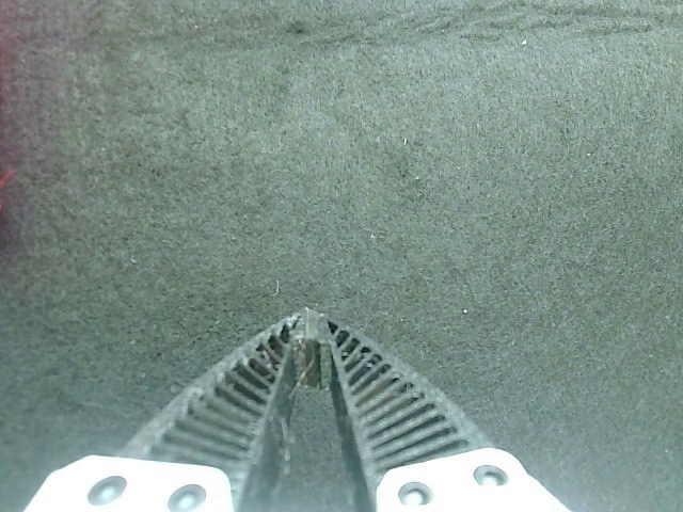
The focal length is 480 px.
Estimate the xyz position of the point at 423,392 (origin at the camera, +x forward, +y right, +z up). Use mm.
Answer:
(97, 17, -28)

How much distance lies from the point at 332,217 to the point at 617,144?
0.120 meters

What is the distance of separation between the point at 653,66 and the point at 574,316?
0.118 metres

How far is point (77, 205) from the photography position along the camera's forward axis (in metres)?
0.158

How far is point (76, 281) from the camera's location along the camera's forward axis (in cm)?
15.4

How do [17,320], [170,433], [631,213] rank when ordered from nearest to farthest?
[170,433] → [17,320] → [631,213]

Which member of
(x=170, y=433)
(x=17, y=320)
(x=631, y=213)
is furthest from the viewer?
(x=631, y=213)

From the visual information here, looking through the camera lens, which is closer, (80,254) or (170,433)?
(170,433)

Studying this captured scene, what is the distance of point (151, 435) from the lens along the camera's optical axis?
8.5 centimetres

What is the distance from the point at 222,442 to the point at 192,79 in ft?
0.426

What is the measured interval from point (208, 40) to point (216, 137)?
0.121 ft

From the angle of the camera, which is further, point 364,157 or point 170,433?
point 364,157

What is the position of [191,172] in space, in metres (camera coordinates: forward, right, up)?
(0.165, -0.049, 0.026)

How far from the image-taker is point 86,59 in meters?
0.167

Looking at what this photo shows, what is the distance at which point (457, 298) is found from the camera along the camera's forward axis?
0.169 metres

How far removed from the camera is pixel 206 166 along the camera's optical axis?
0.543ft

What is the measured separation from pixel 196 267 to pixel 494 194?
110 mm

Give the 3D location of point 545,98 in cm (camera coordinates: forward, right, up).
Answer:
(19.3, 8.3, 6.0)

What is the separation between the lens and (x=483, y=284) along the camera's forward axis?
0.171m

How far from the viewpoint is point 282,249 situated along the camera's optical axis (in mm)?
164

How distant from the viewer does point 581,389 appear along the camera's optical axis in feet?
0.553

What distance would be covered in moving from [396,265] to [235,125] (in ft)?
0.244
